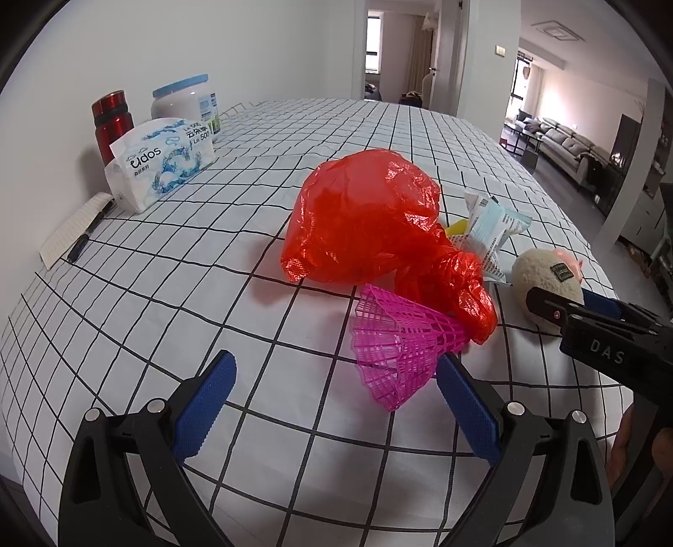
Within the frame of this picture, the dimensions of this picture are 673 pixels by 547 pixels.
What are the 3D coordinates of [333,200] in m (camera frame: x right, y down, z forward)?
(-0.002, -0.047, 0.145)

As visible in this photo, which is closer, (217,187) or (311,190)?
(311,190)

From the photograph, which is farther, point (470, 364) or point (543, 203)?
point (543, 203)

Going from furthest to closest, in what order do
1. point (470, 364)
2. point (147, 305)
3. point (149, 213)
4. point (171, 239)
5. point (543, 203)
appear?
1. point (543, 203)
2. point (149, 213)
3. point (171, 239)
4. point (147, 305)
5. point (470, 364)

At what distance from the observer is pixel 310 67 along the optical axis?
1228 millimetres

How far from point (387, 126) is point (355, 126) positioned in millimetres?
78

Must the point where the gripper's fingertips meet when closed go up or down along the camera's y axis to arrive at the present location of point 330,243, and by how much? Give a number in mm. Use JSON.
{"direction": "up", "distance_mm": 57}

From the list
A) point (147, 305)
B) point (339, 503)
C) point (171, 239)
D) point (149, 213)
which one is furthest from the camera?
point (149, 213)

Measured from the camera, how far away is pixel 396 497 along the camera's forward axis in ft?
0.303

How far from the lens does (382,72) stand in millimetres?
4056

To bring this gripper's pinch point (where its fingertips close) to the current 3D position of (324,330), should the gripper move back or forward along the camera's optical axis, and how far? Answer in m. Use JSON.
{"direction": "forward", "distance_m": 0.030}

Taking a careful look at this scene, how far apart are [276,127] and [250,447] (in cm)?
57.7

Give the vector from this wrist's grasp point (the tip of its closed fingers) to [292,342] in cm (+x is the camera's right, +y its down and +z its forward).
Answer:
(-2.7, 0.2, 2.3)

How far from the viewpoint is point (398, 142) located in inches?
16.59

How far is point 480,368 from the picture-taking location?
14.1 centimetres

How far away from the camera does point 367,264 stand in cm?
15.3

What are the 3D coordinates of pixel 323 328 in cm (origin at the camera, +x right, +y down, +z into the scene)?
(-0.8, 2.9, 16.1)

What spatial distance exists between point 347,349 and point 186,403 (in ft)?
0.331

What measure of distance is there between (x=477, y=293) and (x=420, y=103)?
3884 mm

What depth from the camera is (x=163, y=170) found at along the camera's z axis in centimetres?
26.5

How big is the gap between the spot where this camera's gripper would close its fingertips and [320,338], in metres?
0.027

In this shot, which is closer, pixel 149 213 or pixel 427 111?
pixel 149 213

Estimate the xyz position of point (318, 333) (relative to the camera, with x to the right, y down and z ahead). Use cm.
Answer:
(-1.1, 3.2, 15.8)

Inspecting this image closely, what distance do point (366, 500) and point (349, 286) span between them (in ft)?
0.456

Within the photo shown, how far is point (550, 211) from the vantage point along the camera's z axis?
286 millimetres

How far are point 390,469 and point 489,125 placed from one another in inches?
91.68

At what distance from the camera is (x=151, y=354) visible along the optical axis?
0.138 m
